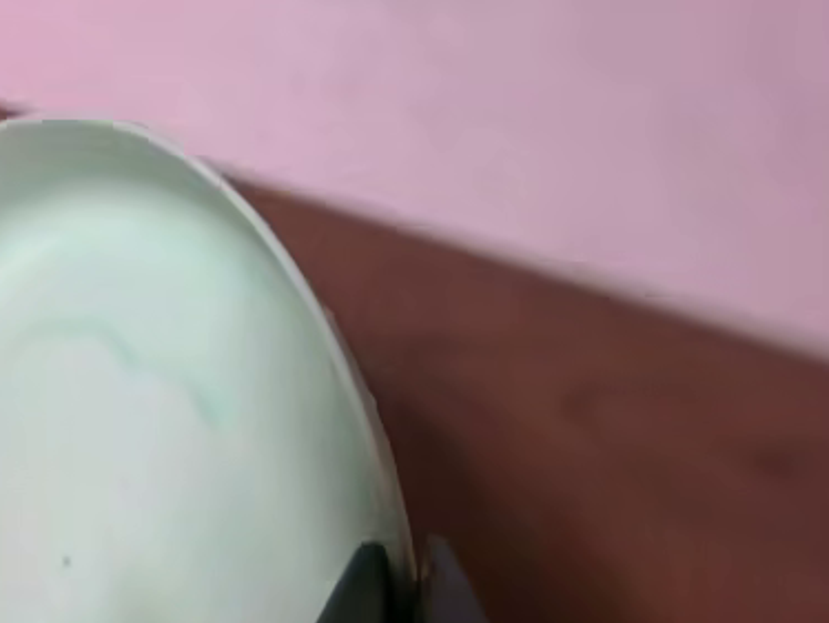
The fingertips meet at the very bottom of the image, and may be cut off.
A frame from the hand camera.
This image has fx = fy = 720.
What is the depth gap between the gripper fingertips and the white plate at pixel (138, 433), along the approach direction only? The white plate at pixel (138, 433): 47 mm.
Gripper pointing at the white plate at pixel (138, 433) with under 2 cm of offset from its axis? nope
